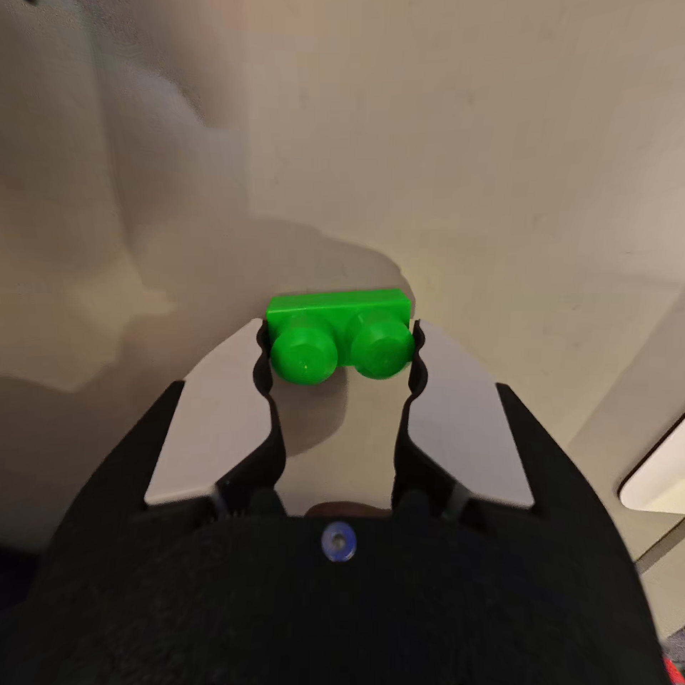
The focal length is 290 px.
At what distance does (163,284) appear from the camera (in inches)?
5.28

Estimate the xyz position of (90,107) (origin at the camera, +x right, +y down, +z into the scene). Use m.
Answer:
(-0.091, -0.085, 0.104)

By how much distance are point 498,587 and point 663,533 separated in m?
0.375

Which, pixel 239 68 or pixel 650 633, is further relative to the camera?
pixel 239 68

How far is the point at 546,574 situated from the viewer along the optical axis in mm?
49

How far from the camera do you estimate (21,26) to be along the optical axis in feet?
0.307

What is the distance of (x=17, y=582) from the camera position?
208mm

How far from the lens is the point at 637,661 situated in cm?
4.1

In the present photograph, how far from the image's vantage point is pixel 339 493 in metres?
0.208

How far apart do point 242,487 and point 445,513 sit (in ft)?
0.156

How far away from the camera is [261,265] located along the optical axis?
134 mm

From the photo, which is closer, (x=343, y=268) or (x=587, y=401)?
(x=343, y=268)

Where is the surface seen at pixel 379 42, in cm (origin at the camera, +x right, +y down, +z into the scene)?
(1.3, -10.7, 10.2)

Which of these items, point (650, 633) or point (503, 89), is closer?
point (650, 633)

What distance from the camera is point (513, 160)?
122 millimetres

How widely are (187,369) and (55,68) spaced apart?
123mm

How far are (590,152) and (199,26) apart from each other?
158 mm
